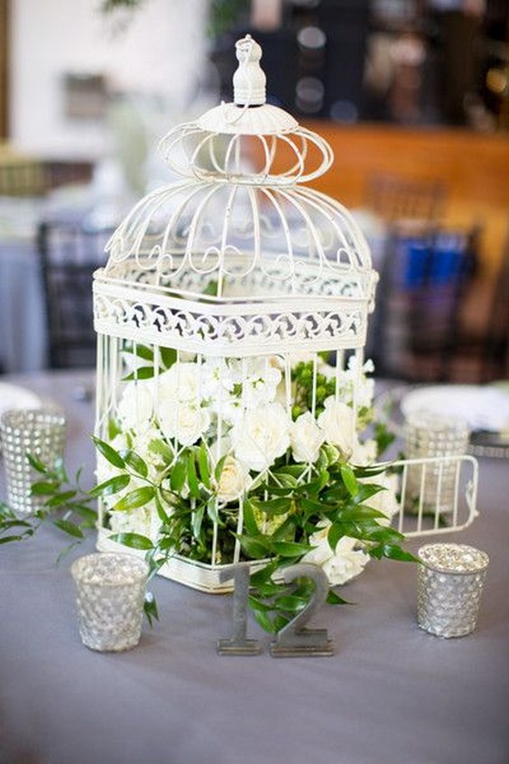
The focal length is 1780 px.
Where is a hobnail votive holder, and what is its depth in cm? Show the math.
Pixel: (110, 600)
Opposite edges: (108, 553), (111, 651)
Size in the image = sqrt((111 - 108)^2 + (651 - 553)^2) = 98 px
Physical size ≈ 7.5 cm
Distance = focal length * physical size / size in the image = 1780 * 7.5 / 98 = 136.2 cm
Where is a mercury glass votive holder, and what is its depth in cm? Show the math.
Pixel: (437, 473)
Opposite edges: (429, 511), (437, 414)
Size in the image = sqrt((437 - 429)^2 + (511 - 414)^2) = 97 px
Physical size ≈ 9.4 cm
Distance = focal length * physical size / size in the image = 1780 * 9.4 / 97 = 172.5 cm
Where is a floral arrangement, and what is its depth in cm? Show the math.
Pixel: (249, 470)
Opposite edges: (108, 426), (395, 510)
Size in the image = sqrt((395 - 108)^2 + (510 - 426)^2) = 299 px
Physical size ≈ 24.7 cm
Distance = focal length * physical size / size in the image = 1780 * 24.7 / 299 = 147.0 cm
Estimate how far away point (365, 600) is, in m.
1.50
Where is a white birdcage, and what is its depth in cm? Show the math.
Pixel: (229, 324)
Opposite edges: (184, 582), (256, 44)
Size in the image = sqrt((256 - 184)^2 + (582 - 44)^2) = 543 px
Physical size ≈ 46.0 cm
Distance = focal length * physical size / size in the image = 1780 * 46.0 / 543 = 150.8 cm
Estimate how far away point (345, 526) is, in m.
1.44
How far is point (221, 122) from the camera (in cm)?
150.5
